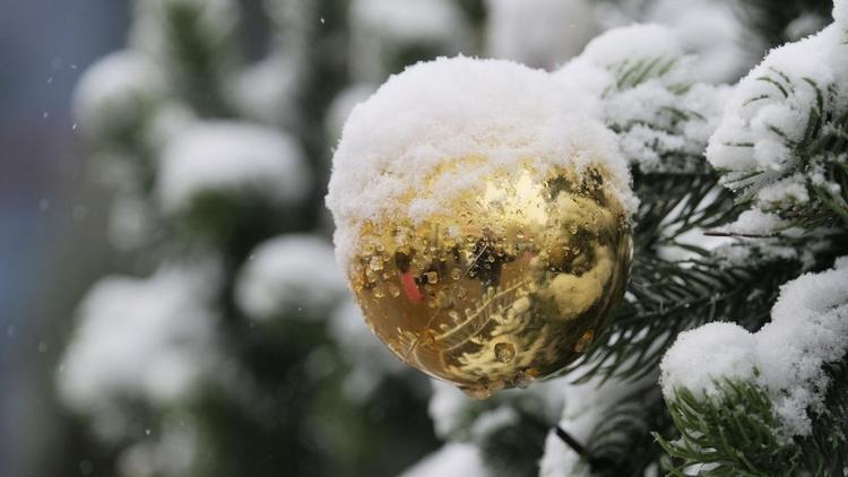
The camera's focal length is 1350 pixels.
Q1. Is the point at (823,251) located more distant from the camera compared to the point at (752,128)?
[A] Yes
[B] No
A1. A

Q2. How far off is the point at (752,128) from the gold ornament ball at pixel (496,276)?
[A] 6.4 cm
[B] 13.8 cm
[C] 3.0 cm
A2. A

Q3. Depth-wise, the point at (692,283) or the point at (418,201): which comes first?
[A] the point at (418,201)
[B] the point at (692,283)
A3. A

